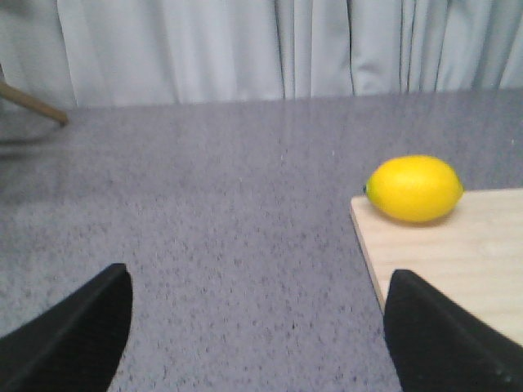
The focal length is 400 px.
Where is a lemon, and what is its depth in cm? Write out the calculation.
Location: (414, 188)
Endpoints: (413, 155), (413, 221)
Size in the image = 221 - 155 = 66 px
Real size ≈ 6.3 cm
Distance from the camera = focal length * real size / size in the image = 400 * 6.3 / 66 = 38.2 cm
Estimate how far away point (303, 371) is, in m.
0.30
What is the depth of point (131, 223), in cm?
45.3
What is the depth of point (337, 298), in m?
0.36
